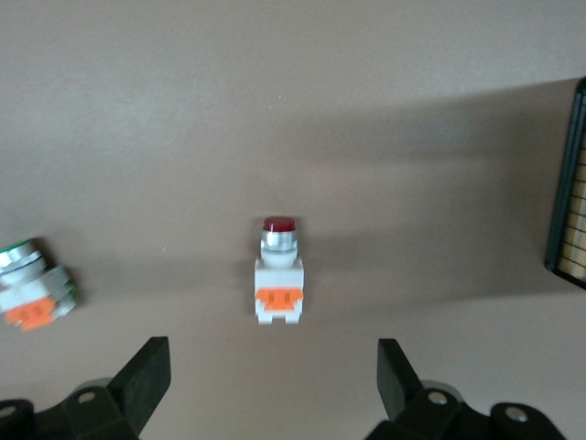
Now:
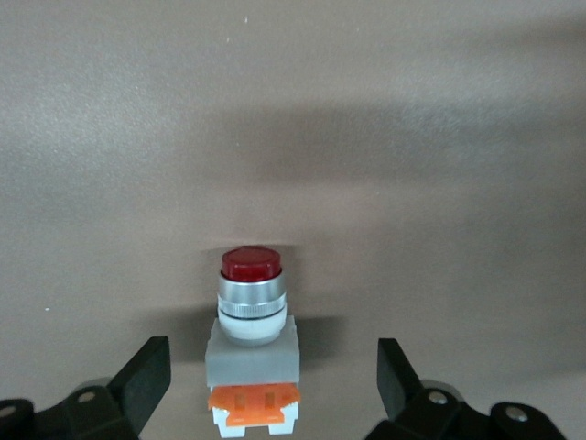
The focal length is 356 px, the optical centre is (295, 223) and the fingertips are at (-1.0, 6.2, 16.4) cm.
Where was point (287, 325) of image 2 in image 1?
[297, 259]
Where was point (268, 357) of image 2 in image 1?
[286, 274]
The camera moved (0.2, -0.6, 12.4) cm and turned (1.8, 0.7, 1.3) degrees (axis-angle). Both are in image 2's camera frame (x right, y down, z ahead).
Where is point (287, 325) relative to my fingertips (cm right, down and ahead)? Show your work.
In image 1: (297, 259)
Lens distortion: small
Corrected for the turn = (297, 259) rotated by (-1.8, -0.7, -1.3) degrees = (294, 270)
Shift in y = 270 − 325 = -55 px
Pixels from centre = 270 − 223 = 47 px
Depth = (focal length × move down − pixels from centre × move ahead) / shift = (356 × (-0.6) − 47 × 12.4) / (-55) = (-213.6 − 582.8) / (-55) = -796.4 / (-55) = 14.5 cm
Right of the camera = (x − centre x) × depth / focal length = (287 − 295) × 14.5 / 356 = -0.3 cm
Down from the camera = (y − centre y) × depth / focal length = (325 − 223) × 14.5 / 356 = 4.2 cm
From the fingertips = (right, down, depth) − fingertips = (-0.3, 4.2, 14.5) − (-1.0, 6.2, 16.4) = (0.7, -2.0, -1.9) cm
Would closing now pinch that exact spot? no
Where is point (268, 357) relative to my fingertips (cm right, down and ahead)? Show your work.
In image 1: (286, 274)
Lens distortion: small
Corrected for the turn = (286, 274) rotated by (-1.8, -0.7, -1.3) degrees = (283, 286)
Shift in y = 286 − 357 = -71 px
Pixels from centre = 286 − 223 = 63 px
Depth = (focal length × move down − pixels from centre × move ahead) / shift = (356 × (-0.6) − 63 × 12.4) / (-71) = (-213.6 − 781.2) / (-71) = -994.8 / (-71) = 14.0 cm
Right of the camera = (x − centre x) × depth / focal length = (268 − 295) × 14.0 / 356 = -1.1 cm
Down from the camera = (y − centre y) × depth / focal length = (357 − 223) × 14.0 / 356 = 5.3 cm
From the fingertips = (right, down, depth) − fingertips = (-1.1, 5.3, 14.0) − (-1.0, 6.2, 16.4) = (-0.1, -0.9, -2.4) cm
Would closing now pinch that exact spot? maybe
